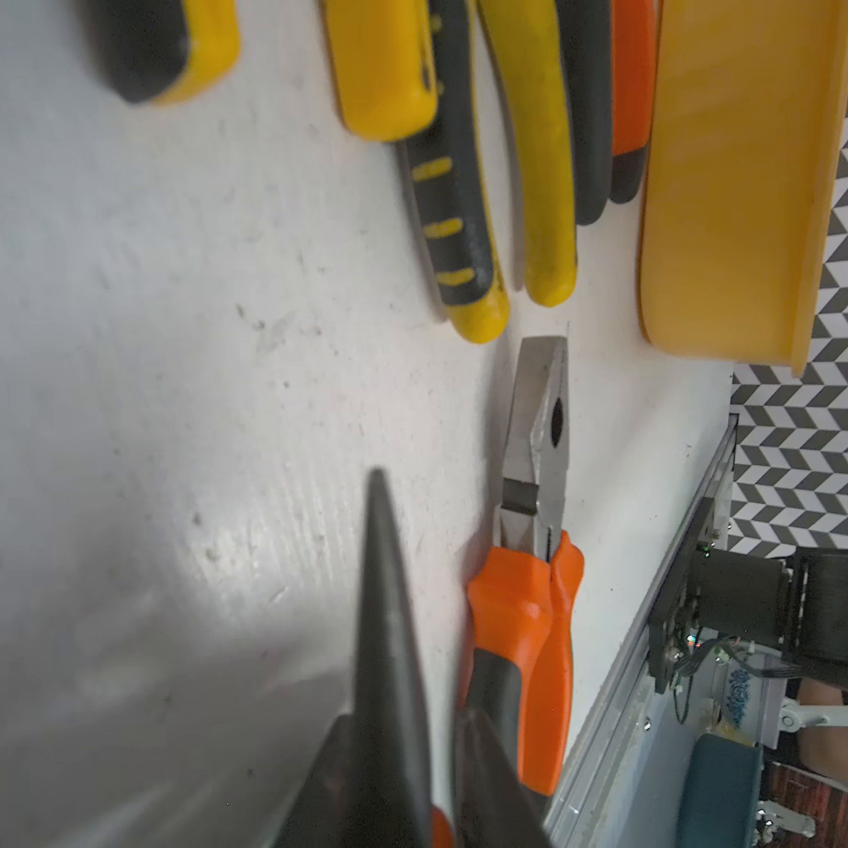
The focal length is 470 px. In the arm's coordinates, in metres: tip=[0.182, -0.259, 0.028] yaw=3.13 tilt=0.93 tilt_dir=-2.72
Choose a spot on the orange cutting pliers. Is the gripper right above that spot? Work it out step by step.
Orange cutting pliers: pixel (523, 590)
Going straight down, the gripper lands at: (390, 724)
Error right in the image ≈ 0.050 m
Error up in the image ≈ 0.013 m
Image right, in the arm's axes = (cos(yaw), sin(yaw)) = (cos(3.13), sin(3.13)) = (-1.000, 0.012)
Image up, in the arm's axes = (-sin(yaw), cos(yaw)) = (-0.012, -1.000)
Move = error right * image right + error up * image up = 0.050 * (-1.000, 0.012) + 0.013 * (-0.012, -1.000) = (-0.050, -0.012) m
Goal = tip + move = (0.182, -0.259) + (-0.050, -0.012) = (0.132, -0.271) m
Distance to move = sqrt((-0.050)^2 + (-0.012)^2) = 0.051 m
Lined up (within 0.02 m)? 0.051 >= 0.02, so no
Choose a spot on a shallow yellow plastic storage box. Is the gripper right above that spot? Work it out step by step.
Shallow yellow plastic storage box: pixel (754, 63)
Going straight down, the gripper lands at: (390, 724)
Error right in the image ≈ 0.169 m
Error up in the image ≈ 0.177 m
Image right, in the arm's axes = (cos(yaw), sin(yaw)) = (cos(3.13), sin(3.13)) = (-1.000, 0.012)
Image up, in the arm's axes = (-sin(yaw), cos(yaw)) = (-0.012, -1.000)
Move = error right * image right + error up * image up = 0.169 * (-1.000, 0.012) + 0.177 * (-0.012, -1.000) = (-0.171, -0.175) m
Goal = tip + move = (0.182, -0.259) + (-0.171, -0.175) = (0.011, -0.434) m
Distance to move = sqrt((-0.171)^2 + (-0.175)^2) = 0.245 m
Lined up (within 0.02 m)? 0.245 >= 0.02, so no
